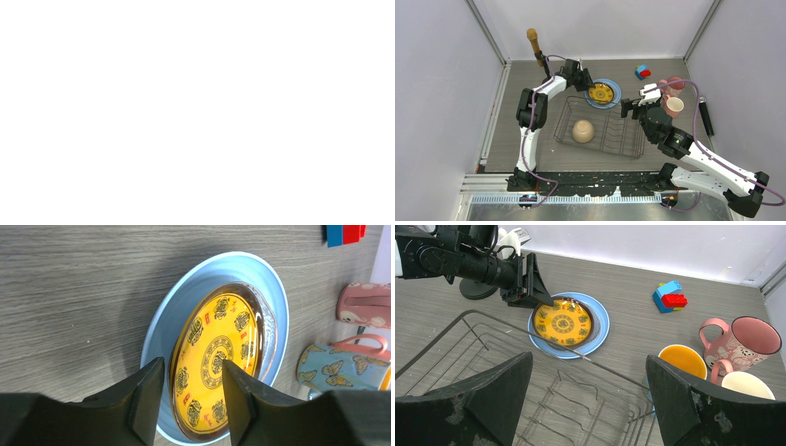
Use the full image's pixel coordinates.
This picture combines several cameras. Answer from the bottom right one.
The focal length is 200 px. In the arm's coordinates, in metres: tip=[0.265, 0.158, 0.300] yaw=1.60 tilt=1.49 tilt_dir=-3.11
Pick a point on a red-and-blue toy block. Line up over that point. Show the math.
Red-and-blue toy block: at (670, 296)
Where the gripper would land: (592, 428)
Gap right in the image ~ 0.206 m
Gap up in the image ~ 0.313 m
Image right, in the arm's axes = (cos(yaw), sin(yaw)) = (cos(1.60), sin(1.60)) = (-0.029, 1.000)
Image up, in the arm's axes = (-sin(yaw), cos(yaw)) = (-1.000, -0.029)
Move = gap right * image right + gap up * image up = 0.206 * (-0.029, 1.000) + 0.313 * (-1.000, -0.029) = (-0.319, 0.197) m
Goal = tip + move = (0.265, 0.158) + (-0.319, 0.197) = (-0.054, 0.355) m
Length of the move = sqrt((-0.319)**2 + 0.197**2) = 0.375 m
Lined up to begin with (within 0.02 m)? 0.375 >= 0.02, so no
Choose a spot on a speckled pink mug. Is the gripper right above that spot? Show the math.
Speckled pink mug: at (750, 338)
Where the gripper would land: (592, 428)
Gap right in the image ~ 0.313 m
Gap up in the image ~ 0.147 m
Image right, in the arm's axes = (cos(yaw), sin(yaw)) = (cos(1.60), sin(1.60)) = (-0.029, 1.000)
Image up, in the arm's axes = (-sin(yaw), cos(yaw)) = (-1.000, -0.029)
Move = gap right * image right + gap up * image up = 0.313 * (-0.029, 1.000) + 0.147 * (-1.000, -0.029) = (-0.156, 0.309) m
Goal = tip + move = (0.265, 0.158) + (-0.156, 0.309) = (0.109, 0.467) m
Length of the move = sqrt((-0.156)**2 + 0.309**2) = 0.346 m
Lined up (within 0.02 m)? 0.346 >= 0.02, so no
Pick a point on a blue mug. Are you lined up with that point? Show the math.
Blue mug: at (684, 358)
Where the gripper would land: (592, 428)
Gap right in the image ~ 0.170 m
Gap up in the image ~ 0.103 m
Image right, in the arm's axes = (cos(yaw), sin(yaw)) = (cos(1.60), sin(1.60)) = (-0.029, 1.000)
Image up, in the arm's axes = (-sin(yaw), cos(yaw)) = (-1.000, -0.029)
Move = gap right * image right + gap up * image up = 0.170 * (-0.029, 1.000) + 0.103 * (-1.000, -0.029) = (-0.108, 0.167) m
Goal = tip + move = (0.265, 0.158) + (-0.108, 0.167) = (0.157, 0.325) m
Length of the move = sqrt((-0.108)**2 + 0.167**2) = 0.199 m
Lined up (within 0.02 m)? 0.199 >= 0.02, so no
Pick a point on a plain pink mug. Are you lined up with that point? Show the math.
Plain pink mug: at (743, 386)
Where the gripper would land: (592, 428)
Gap right in the image ~ 0.261 m
Gap up in the image ~ 0.049 m
Image right, in the arm's axes = (cos(yaw), sin(yaw)) = (cos(1.60), sin(1.60)) = (-0.029, 1.000)
Image up, in the arm's axes = (-sin(yaw), cos(yaw)) = (-1.000, -0.029)
Move = gap right * image right + gap up * image up = 0.261 * (-0.029, 1.000) + 0.049 * (-1.000, -0.029) = (-0.057, 0.260) m
Goal = tip + move = (0.265, 0.158) + (-0.057, 0.260) = (0.208, 0.418) m
Length of the move = sqrt((-0.057)**2 + 0.260**2) = 0.266 m
Lined up (within 0.02 m)? 0.266 >= 0.02, so no
